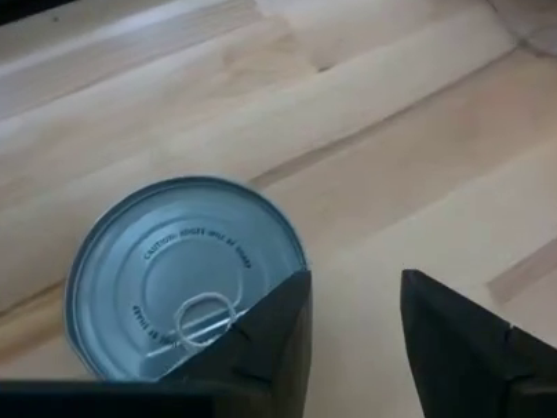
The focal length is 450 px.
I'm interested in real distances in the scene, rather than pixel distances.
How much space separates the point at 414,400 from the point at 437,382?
11.1 cm

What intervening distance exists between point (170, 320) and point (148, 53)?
0.14m

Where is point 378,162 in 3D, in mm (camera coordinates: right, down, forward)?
(49, -23, 215)

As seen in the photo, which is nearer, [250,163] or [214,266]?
[214,266]

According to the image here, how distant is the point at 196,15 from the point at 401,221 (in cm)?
15.3

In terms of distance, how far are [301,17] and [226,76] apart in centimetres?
5.6

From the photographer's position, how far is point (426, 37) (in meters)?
0.24

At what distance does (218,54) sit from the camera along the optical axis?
23.4 centimetres

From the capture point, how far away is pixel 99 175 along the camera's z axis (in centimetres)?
21.1

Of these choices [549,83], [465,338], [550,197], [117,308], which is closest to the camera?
[465,338]

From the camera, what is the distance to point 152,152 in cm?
21.5

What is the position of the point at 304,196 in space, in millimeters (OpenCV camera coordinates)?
(12, -6, 208)

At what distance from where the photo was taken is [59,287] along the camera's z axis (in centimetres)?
19.4

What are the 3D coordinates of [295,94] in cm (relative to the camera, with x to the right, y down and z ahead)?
(0.9, -5.8, 22.6)

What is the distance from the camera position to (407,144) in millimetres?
218

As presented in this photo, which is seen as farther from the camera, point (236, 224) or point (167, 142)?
point (167, 142)

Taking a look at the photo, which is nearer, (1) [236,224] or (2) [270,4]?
(1) [236,224]

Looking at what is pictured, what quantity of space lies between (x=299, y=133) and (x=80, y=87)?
109 mm

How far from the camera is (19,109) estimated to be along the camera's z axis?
221 mm

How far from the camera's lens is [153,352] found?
0.510 ft

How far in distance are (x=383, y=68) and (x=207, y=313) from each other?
0.16 metres

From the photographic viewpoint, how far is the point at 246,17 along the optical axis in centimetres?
24.2

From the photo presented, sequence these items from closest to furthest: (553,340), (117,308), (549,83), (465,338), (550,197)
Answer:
1. (465,338)
2. (117,308)
3. (553,340)
4. (550,197)
5. (549,83)
